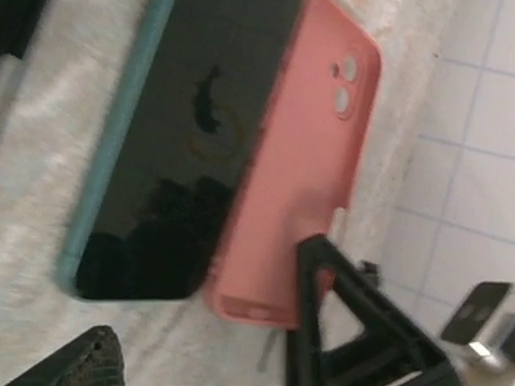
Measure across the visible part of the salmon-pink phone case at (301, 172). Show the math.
Physical size ~ 15.4 cm
Opposite edges: (249, 321), (355, 22)
Size in pixels = sqrt((355 - 249)**2 + (321 - 22)**2) = 317 px
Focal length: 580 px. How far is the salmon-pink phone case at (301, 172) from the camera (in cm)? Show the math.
Distance from the camera = focal length * physical size / size in pixels = 580 * 15.4 / 317 = 28.2 cm
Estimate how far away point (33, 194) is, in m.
0.161
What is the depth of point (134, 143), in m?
0.179
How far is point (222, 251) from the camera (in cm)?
23.7
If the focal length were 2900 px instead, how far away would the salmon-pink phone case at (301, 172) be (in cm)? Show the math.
Distance from the camera = focal length * physical size / size in pixels = 2900 * 15.4 / 317 = 140.9 cm
